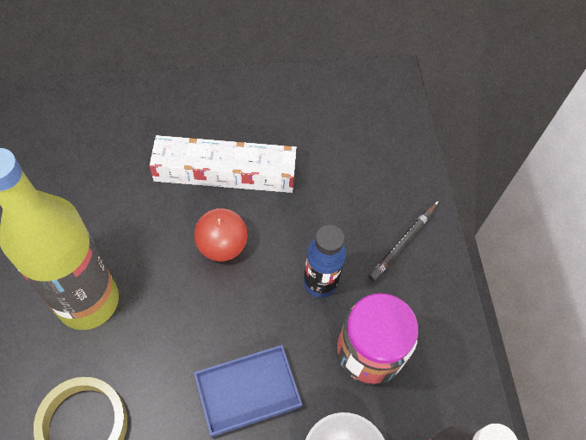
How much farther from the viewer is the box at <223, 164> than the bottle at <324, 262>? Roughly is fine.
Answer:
119mm
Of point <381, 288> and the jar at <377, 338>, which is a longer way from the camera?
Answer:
point <381, 288>
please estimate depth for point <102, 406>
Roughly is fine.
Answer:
705mm
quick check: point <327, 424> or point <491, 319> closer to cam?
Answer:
point <327, 424>
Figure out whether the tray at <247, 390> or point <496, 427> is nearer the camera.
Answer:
point <496, 427>
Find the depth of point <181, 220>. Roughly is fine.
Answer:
817mm
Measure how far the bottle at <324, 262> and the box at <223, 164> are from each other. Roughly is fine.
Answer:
208mm
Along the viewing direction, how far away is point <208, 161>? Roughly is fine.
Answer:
813mm
